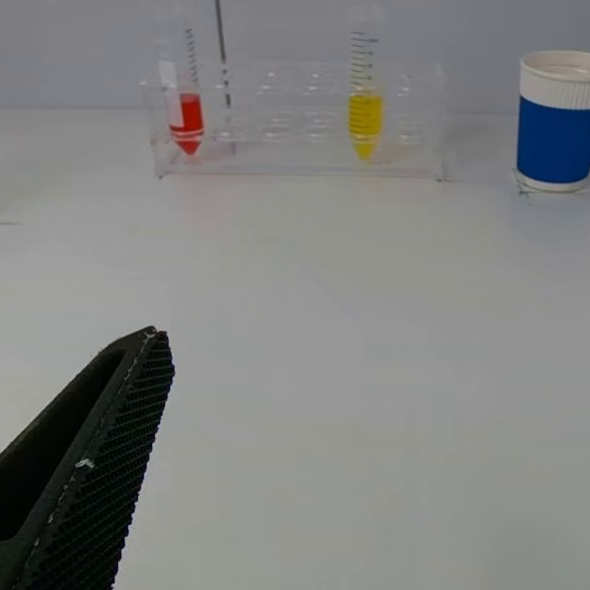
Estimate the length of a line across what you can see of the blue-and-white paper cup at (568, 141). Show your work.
True size ≈ 11.1 cm
Opposite edges: (566, 191), (573, 51)
Size in the image = √((573 − 566)² + (191 − 51)²) = 140 px
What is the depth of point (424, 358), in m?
0.353
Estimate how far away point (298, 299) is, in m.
0.398
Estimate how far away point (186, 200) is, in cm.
50.2
